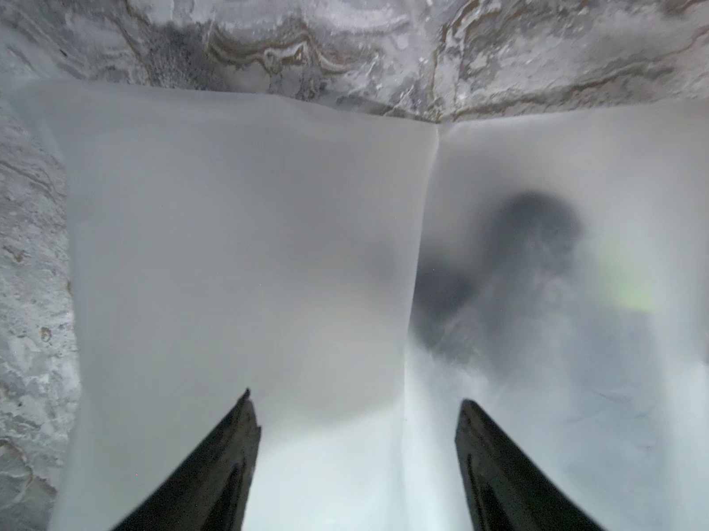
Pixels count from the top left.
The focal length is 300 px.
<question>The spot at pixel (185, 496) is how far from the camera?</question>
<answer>Roughly 6.4 cm.</answer>
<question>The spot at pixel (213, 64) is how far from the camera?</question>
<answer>Roughly 15.1 cm.</answer>
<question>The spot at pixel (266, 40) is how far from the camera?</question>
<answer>Roughly 14.7 cm.</answer>
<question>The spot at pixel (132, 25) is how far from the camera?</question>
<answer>Roughly 15.0 cm.</answer>
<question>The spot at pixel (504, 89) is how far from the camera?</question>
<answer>Roughly 14.5 cm.</answer>
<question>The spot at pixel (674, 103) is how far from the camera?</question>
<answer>Roughly 14.2 cm.</answer>
